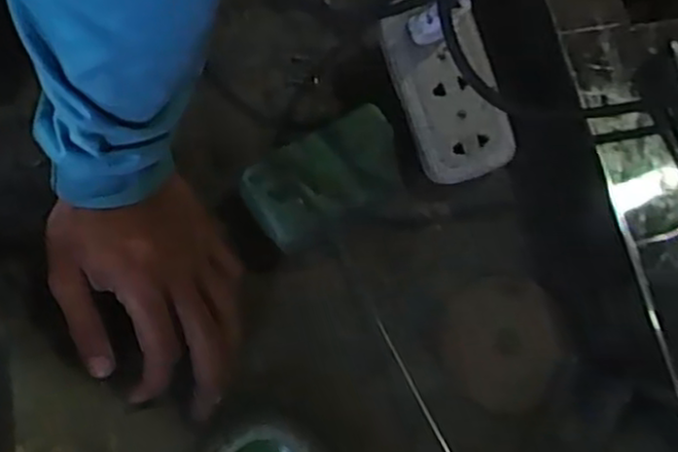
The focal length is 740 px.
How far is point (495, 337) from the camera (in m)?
0.443
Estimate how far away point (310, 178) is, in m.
0.441
